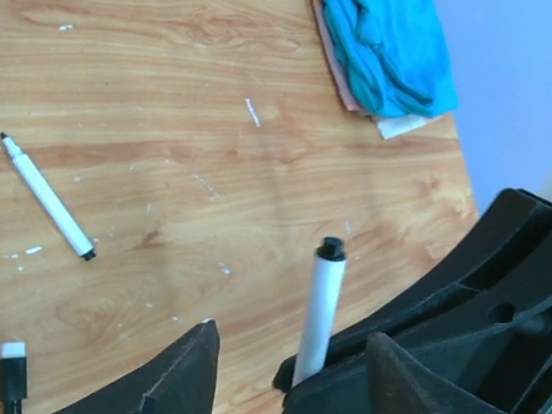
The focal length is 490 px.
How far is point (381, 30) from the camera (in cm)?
50.9
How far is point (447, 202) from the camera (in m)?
0.634
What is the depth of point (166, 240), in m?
0.345
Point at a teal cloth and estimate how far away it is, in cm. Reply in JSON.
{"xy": [383, 24], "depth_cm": 53.9}
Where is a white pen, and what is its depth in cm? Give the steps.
Position in the image: (79, 241)
Endpoints: (1, 134), (91, 258)
Size in the image = sqrt((91 - 1)^2 + (258 - 134)^2) = 153 px
Real size ≈ 8.6 cm
Depth = focal length * real size / size in the image = 490 * 8.6 / 153 = 27.5 cm
